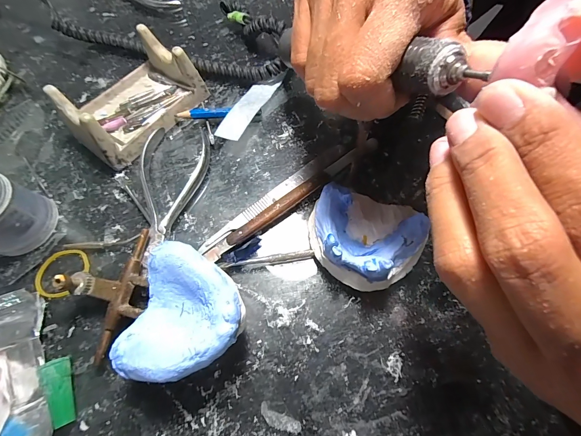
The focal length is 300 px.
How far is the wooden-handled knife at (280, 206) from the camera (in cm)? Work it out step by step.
Opposite edges: (207, 258), (357, 148)
True span parallel to the image plane ≈ 13.1 cm
Span in the image = √((357 - 207)² + (258 - 148)²) = 186 px
Distance = focal length · true span / span in the image = 300 · 13.1 / 186 = 21.1 cm
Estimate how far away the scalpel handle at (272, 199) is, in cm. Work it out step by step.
Opposite edges: (198, 251), (344, 147)
True span parallel to the image plane ≈ 12.8 cm
Span in the image = √((344 - 198)² + (251 - 147)²) = 179 px
Distance = focal length · true span / span in the image = 300 · 12.8 / 179 = 21.5 cm
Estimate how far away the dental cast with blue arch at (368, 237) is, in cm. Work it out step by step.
Opposite edges: (307, 223), (419, 258)
True span parallel to the image plane ≈ 7.1 cm
Span in the image = √((419 - 307)² + (258 - 223)²) = 117 px
Distance = focal length · true span / span in the image = 300 · 7.1 / 117 = 18.2 cm
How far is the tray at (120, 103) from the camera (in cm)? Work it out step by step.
Opposite edges: (73, 134), (190, 58)
True span parallel to the image plane ≈ 10.8 cm
Span in the image = √((190 - 73)² + (134 - 58)²) = 140 px
Distance = focal length · true span / span in the image = 300 · 10.8 / 140 = 23.1 cm
